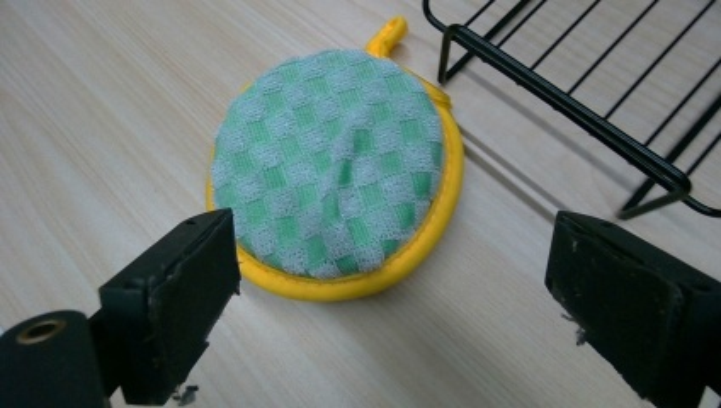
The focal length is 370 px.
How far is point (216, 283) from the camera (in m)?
0.08
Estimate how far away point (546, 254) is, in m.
0.17
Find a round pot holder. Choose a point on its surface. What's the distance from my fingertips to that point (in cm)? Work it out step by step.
Where the fingertips would meet: pixel (389, 225), depth: about 11.2 cm
Round pot holder: pixel (337, 167), depth: about 15.0 cm
Ahead = object depth - fingertip depth = 15.0 - 11.2 = 3.8 cm
Right of the fingertips: about -1.8 cm
Down from the fingertips: about -2.1 cm
Distance = sqrt(ahead^2 + right^2 + down^2) = sqrt(3.8^2 + (-1.8)^2 + (-2.1)^2) = 4.7 cm
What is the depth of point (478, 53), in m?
0.15
